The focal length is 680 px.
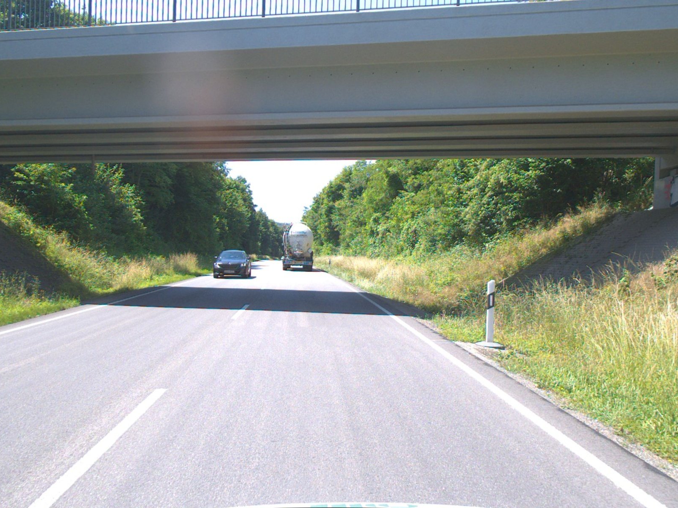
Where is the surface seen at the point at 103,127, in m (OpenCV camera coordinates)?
(-7.01, -3.58, 20.21)

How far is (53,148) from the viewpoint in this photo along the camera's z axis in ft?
82.4

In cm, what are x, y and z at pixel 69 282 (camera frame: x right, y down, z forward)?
(-1134, 116, 2865)

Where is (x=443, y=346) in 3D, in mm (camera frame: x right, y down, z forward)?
(1721, 1453, 11316)

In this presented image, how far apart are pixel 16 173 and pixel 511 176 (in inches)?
909

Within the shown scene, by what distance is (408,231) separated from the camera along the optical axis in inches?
1913

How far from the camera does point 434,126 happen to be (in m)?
20.3

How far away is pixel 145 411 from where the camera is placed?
650 cm

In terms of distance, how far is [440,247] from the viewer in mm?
38937

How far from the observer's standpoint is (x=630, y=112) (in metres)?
17.4

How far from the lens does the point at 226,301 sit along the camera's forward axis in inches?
802

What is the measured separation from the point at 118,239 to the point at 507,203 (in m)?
23.7

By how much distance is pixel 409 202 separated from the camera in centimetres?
5394

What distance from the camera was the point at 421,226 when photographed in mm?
43116

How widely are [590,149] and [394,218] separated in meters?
35.0

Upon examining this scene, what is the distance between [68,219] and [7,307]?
733 inches

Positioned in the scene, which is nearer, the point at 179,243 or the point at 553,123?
the point at 553,123

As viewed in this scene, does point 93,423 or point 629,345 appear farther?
point 629,345

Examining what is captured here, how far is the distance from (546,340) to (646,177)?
1795 cm

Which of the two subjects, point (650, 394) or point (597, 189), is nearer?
point (650, 394)

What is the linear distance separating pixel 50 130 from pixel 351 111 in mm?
9452

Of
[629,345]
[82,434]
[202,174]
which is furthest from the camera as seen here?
[202,174]

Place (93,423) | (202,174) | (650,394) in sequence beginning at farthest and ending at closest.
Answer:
(202,174), (650,394), (93,423)
